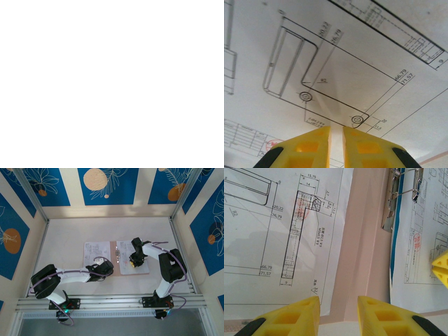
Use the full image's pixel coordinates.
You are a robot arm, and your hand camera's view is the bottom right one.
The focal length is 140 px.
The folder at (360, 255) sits 6.8 cm from the gripper's fingertips.
